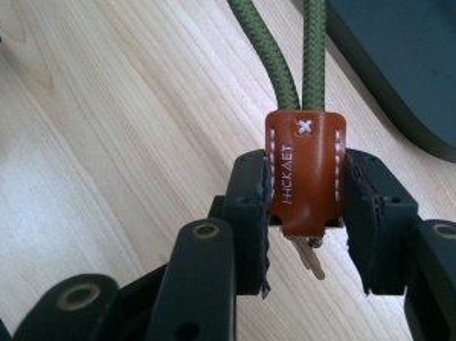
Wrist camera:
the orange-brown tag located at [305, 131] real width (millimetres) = 21
